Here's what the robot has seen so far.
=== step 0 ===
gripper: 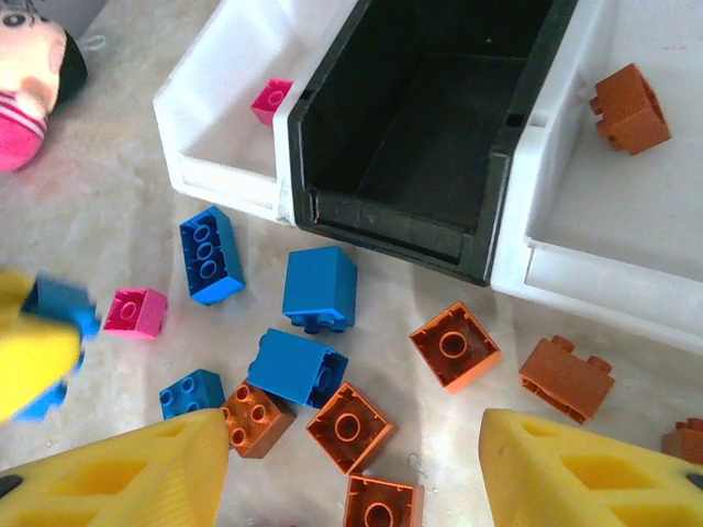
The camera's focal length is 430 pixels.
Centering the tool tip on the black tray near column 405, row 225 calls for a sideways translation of 1.1 inches to the right.
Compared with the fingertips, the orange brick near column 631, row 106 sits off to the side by 5.4 inches to the right.
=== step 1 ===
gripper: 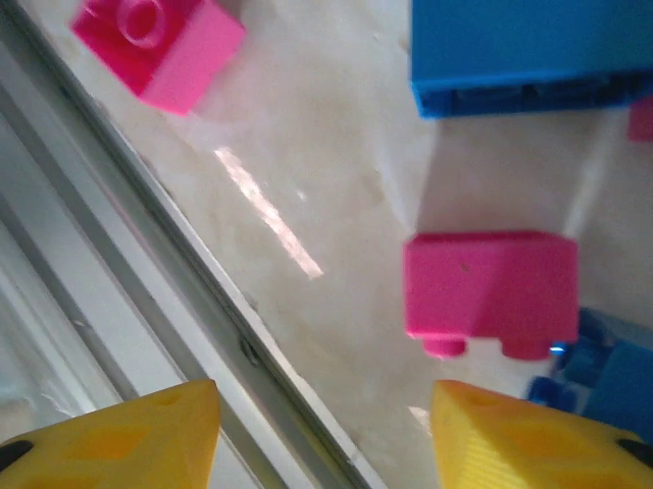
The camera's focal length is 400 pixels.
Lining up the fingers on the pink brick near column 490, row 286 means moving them 1.2 inches to the right and 1.3 inches up.
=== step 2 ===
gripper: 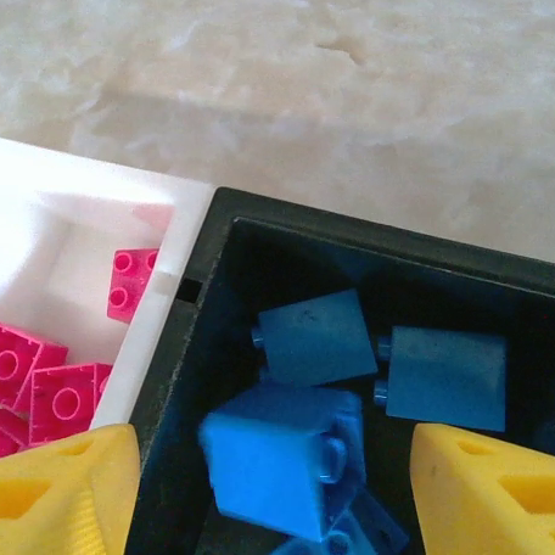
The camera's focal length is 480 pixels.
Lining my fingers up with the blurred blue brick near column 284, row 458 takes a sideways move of 0.1 inches to the right.
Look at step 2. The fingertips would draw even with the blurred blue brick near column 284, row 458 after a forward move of 1.1 inches.
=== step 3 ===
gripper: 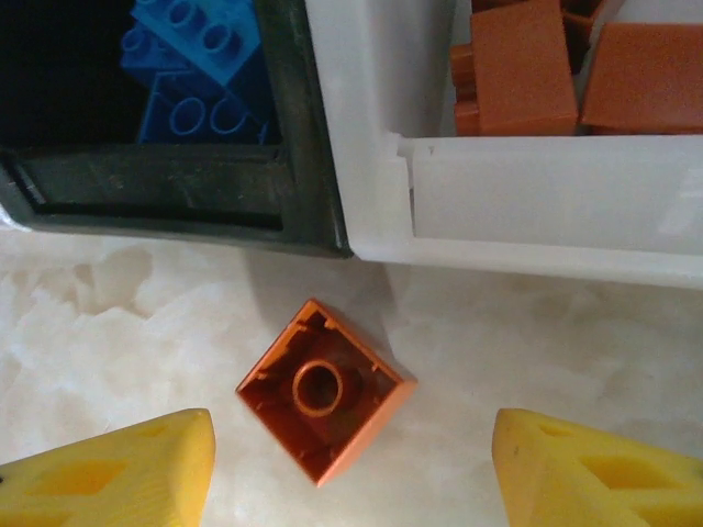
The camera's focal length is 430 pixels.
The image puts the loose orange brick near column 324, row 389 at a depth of 4.4 inches.
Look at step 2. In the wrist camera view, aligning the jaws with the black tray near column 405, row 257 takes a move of 1.5 inches to the right and 0.7 inches up.
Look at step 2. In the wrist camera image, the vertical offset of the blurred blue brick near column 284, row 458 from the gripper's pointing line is 1.3 inches down.
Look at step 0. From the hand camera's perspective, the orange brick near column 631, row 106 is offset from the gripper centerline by 2.1 inches up.
